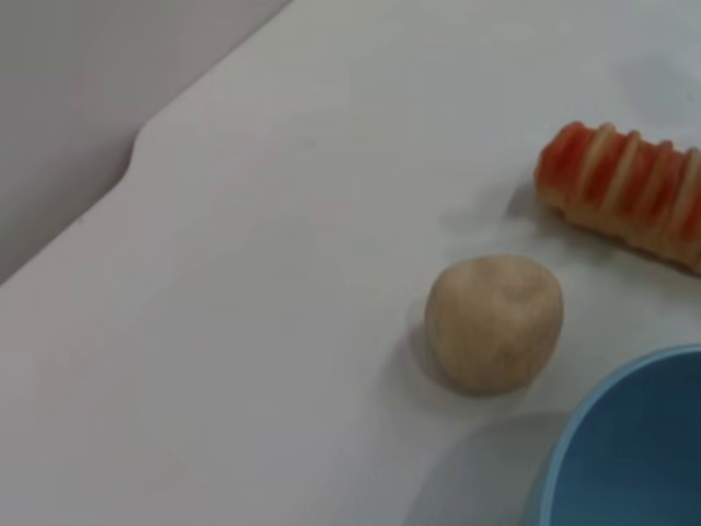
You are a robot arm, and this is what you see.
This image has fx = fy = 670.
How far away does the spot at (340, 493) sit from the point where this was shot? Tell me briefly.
26.3 centimeters, roughly.
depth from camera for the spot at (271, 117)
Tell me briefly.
Approximately 42.7 centimeters.
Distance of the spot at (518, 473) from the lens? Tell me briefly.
Depth: 26.7 centimeters.
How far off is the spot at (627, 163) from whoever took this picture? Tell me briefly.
I'd say 32.1 centimeters.
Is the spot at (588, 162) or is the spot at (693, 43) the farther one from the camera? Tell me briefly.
I think the spot at (693, 43).
